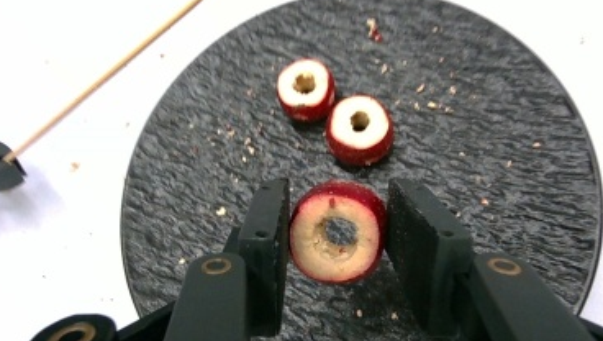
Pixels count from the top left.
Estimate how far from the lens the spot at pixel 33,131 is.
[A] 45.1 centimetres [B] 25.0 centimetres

B

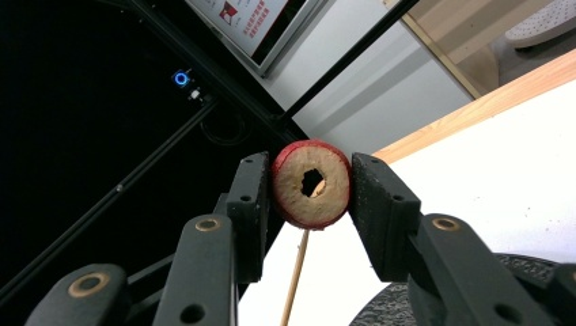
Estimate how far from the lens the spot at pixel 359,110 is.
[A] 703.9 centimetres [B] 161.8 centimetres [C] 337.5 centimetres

B

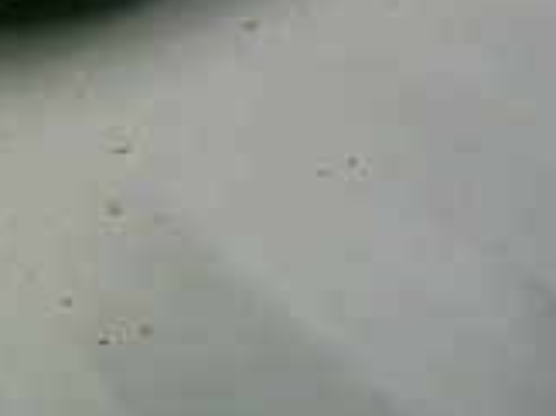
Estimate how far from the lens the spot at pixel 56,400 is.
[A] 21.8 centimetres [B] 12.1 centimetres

B

